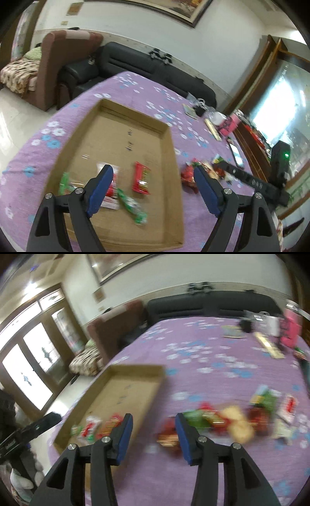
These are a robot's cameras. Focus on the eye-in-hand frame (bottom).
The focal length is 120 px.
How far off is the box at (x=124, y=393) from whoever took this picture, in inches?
In this image, the depth of the box at (x=124, y=393) is roughly 11.7 in.

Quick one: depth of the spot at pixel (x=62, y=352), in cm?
The spot at pixel (x=62, y=352) lies at roughly 226.2 cm from the camera.

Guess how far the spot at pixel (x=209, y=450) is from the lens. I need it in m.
From the viewpoint of this photo, the spot at pixel (x=209, y=450) is 0.062 m away.

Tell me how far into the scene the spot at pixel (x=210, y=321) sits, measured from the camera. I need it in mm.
The z-distance from the camera to the spot at pixel (x=210, y=321) is 470 mm.

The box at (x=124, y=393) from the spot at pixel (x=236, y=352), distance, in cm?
The distance of the box at (x=124, y=393) from the spot at pixel (x=236, y=352) is about 33.9 cm.

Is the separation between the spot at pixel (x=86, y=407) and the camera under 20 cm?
No.

